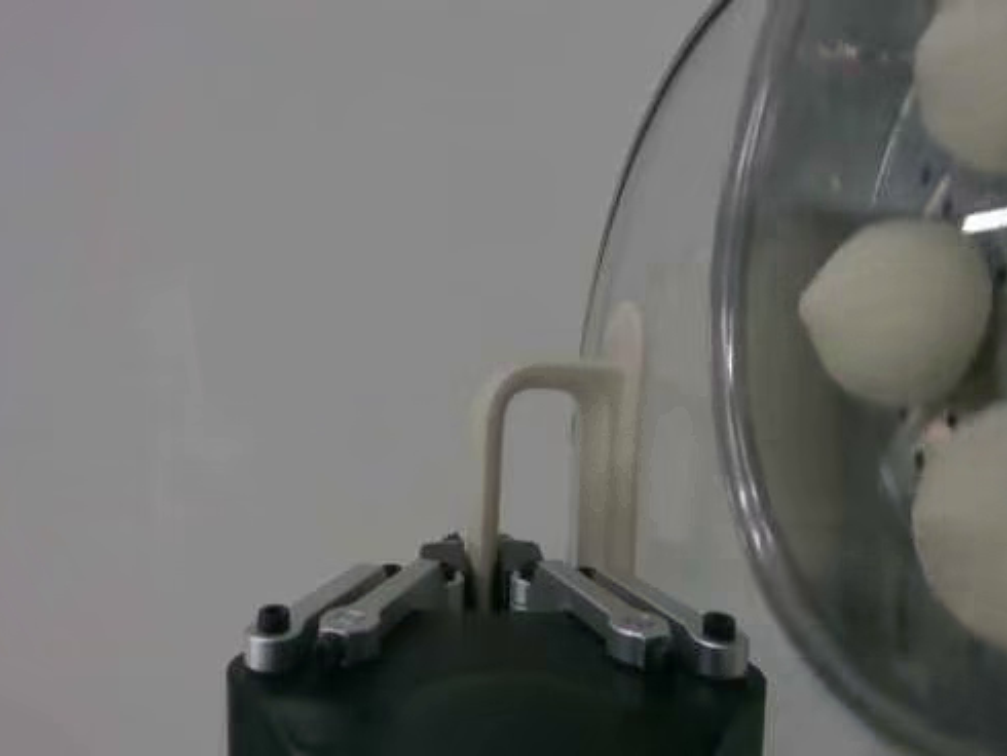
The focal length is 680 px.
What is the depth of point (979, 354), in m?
0.237
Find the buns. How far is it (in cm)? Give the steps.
Location: (899, 309)
Edge pixels: (840, 247), (963, 370)
Size in the image = √((963 - 840)² + (370 - 247)²) = 174 px
True size ≈ 6.6 cm
Distance from the camera = focal length · true size / size in the image = 680 · 6.6 / 174 = 25.8 cm
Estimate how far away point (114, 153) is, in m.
0.537
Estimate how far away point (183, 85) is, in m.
0.532
